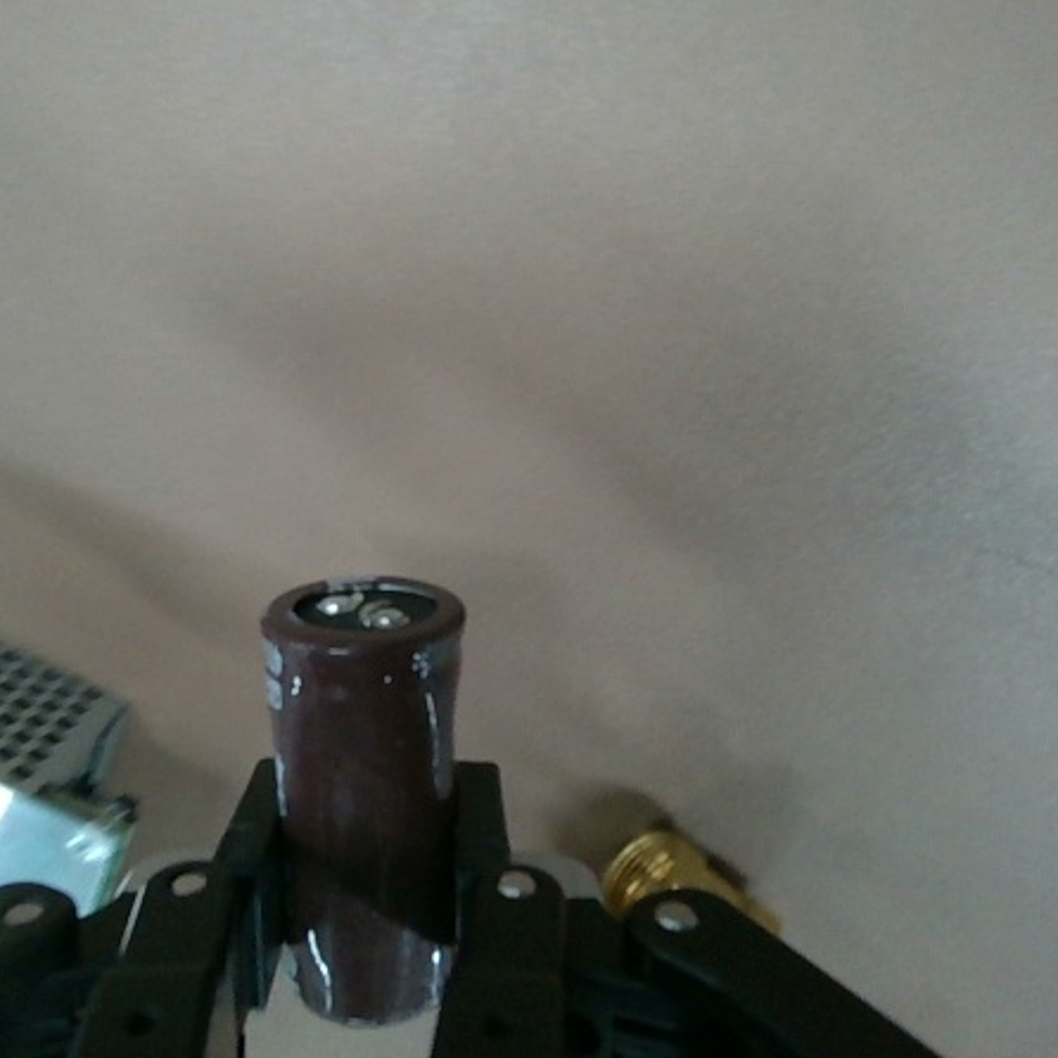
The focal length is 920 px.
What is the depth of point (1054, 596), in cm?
18.3
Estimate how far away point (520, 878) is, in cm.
11.9
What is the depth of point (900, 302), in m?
0.17
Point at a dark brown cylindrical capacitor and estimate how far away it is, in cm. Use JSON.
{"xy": [364, 653], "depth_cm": 12.6}
